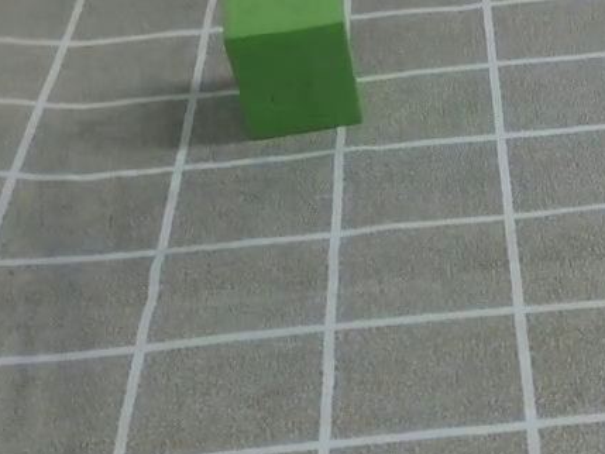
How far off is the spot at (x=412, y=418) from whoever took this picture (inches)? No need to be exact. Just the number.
12
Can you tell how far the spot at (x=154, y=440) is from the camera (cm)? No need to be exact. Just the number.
30
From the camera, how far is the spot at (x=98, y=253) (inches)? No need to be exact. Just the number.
14
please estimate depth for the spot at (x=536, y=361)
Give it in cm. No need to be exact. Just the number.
30
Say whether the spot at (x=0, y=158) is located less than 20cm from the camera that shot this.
nope
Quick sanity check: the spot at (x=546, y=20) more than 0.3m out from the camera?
yep
